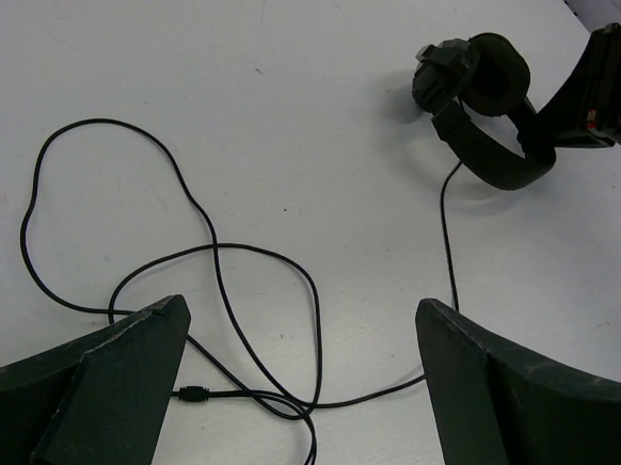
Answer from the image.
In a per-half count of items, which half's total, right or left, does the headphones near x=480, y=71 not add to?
left
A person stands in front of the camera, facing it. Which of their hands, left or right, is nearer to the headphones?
left
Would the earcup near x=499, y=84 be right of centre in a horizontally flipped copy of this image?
no
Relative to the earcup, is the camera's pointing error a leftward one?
yes
